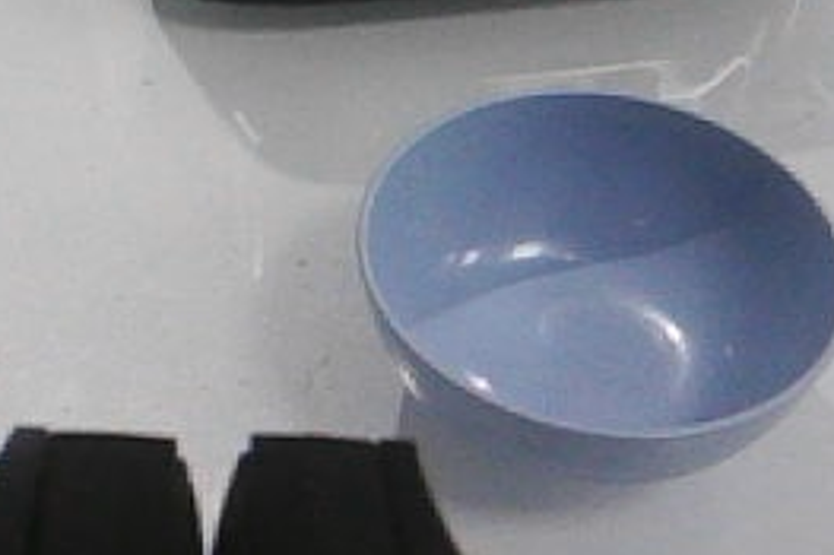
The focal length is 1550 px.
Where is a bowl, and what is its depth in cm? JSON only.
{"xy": [604, 280], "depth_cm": 49.2}
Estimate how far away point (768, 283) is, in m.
0.457
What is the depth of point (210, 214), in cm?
53.4
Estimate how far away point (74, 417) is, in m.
0.473
